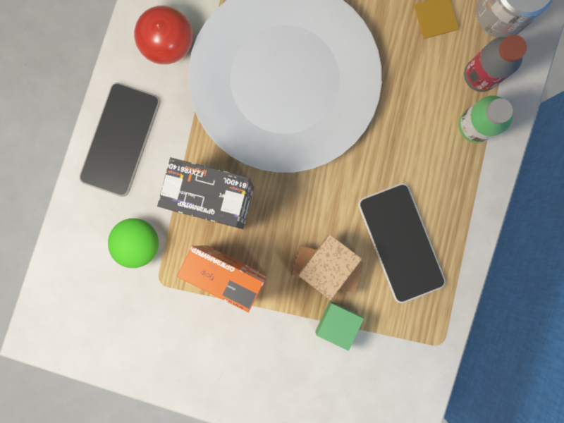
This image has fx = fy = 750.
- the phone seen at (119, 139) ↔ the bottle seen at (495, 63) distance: 50cm.
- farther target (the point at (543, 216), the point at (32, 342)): The point at (543, 216).
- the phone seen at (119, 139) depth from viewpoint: 103cm.
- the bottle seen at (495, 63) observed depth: 93cm.
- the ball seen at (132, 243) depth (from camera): 97cm.
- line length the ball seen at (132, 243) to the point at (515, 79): 57cm.
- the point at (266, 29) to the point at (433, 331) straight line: 47cm.
